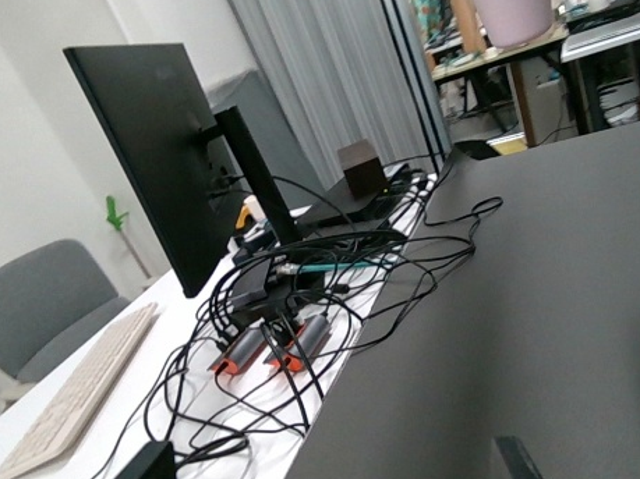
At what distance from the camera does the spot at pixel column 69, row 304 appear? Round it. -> 1.7m
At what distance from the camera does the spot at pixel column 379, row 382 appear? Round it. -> 0.6m
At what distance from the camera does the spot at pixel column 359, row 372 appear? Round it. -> 0.7m
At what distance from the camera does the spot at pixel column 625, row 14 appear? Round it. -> 2.1m
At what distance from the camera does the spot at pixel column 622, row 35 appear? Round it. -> 1.9m
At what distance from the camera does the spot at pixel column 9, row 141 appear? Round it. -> 2.3m
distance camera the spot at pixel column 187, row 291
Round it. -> 0.7m
